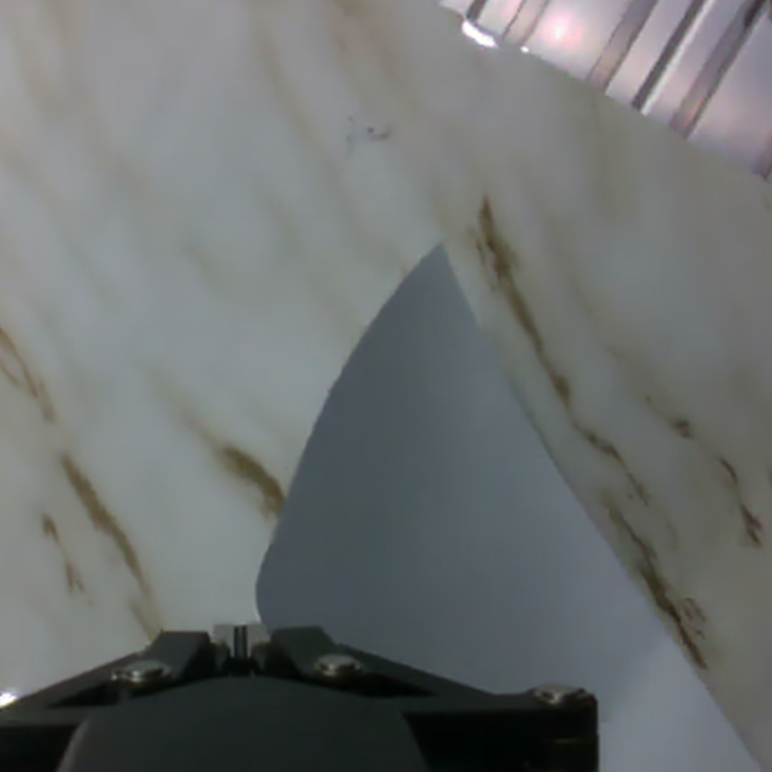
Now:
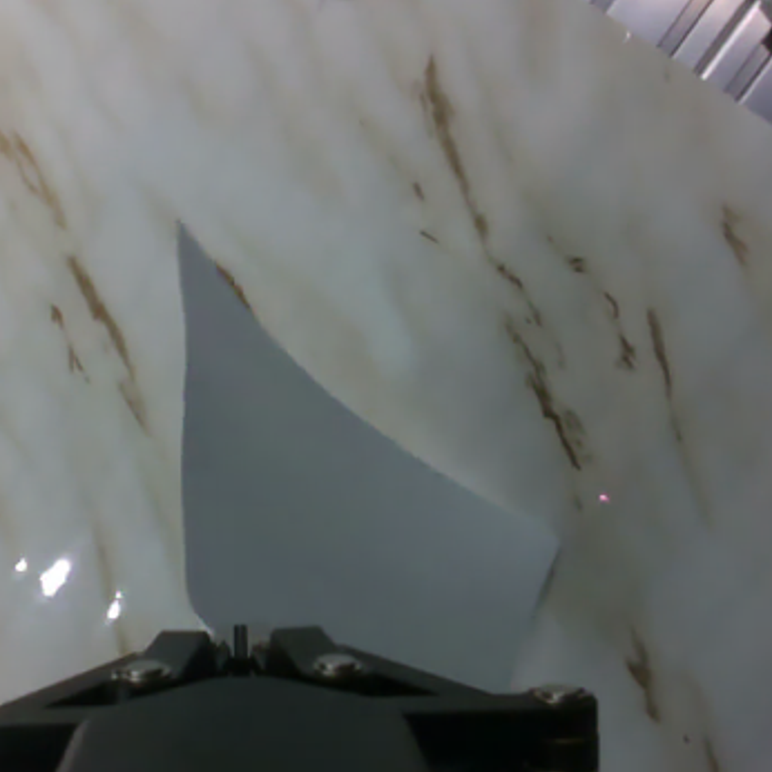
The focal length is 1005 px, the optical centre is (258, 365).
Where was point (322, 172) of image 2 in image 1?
[364, 338]
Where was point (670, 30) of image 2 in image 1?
[764, 154]
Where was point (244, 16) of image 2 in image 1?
[257, 163]
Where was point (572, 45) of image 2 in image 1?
[651, 173]
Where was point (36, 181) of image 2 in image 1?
[17, 371]
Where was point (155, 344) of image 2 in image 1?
[173, 557]
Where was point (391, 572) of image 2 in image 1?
out of view
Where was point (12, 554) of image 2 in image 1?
out of view
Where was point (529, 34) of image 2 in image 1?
[599, 164]
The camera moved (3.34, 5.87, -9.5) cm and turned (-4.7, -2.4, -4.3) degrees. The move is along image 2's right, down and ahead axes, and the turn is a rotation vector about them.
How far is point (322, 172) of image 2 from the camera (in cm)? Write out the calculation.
Same point in image 1: (364, 338)
Lens distortion: small
With the camera's turn undone = (364, 338) rotated by (4.7, 2.4, 4.3) degrees = (412, 265)
Shift in y = 265 - 172 = 93 px
Pixels from centre = 265 - 365 = -100 px
Depth = (focal length × move down - pixels from centre × move ahead) / shift = (1005 × 5.87 - (-100) × (-9.5)) / 93 = (5899.35 - 950) / 93 = 4949.35 / 93 = 53.2 cm
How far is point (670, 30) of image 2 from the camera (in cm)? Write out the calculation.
Same point in image 1: (764, 154)
Lens distortion: small
With the camera's turn undone = (764, 154) rotated by (4.7, 2.4, 4.3) degrees = (847, 103)
Shift in x = 847 - 670 = 177 px
Pixels from centre = 847 - 258 = 589 px
Depth = (focal length × move right - pixels from centre × move ahead) / shift = (1005 × 3.34 - 589 × (-9.5)) / 177 = (3356.7 - (-5595.5)) / 177 = 8952.2 / 177 = 50.6 cm
